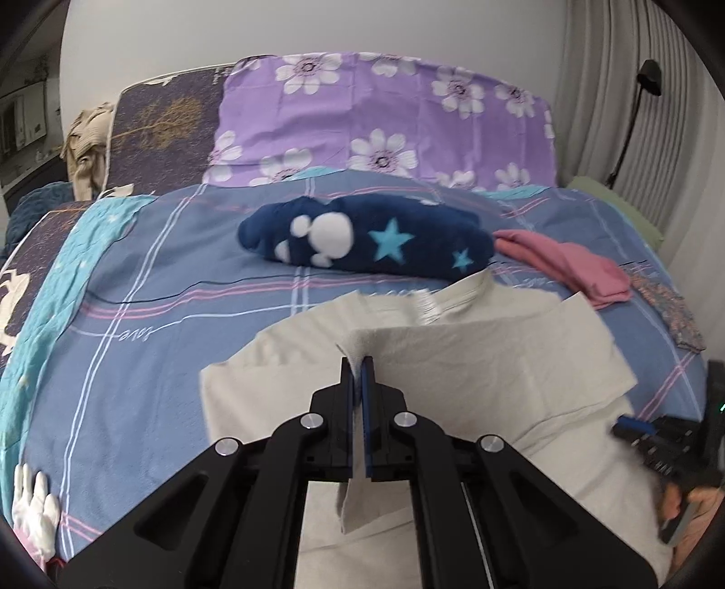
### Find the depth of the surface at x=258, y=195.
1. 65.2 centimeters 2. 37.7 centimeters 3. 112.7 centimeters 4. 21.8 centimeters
1

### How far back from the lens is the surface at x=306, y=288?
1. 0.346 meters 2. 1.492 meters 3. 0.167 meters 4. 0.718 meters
1

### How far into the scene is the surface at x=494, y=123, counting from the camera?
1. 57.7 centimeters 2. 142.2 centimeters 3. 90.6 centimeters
3

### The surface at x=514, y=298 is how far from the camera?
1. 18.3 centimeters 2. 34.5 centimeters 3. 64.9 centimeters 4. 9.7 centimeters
2

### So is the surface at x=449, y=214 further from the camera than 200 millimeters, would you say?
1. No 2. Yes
2

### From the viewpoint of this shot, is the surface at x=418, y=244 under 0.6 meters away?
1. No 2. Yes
2

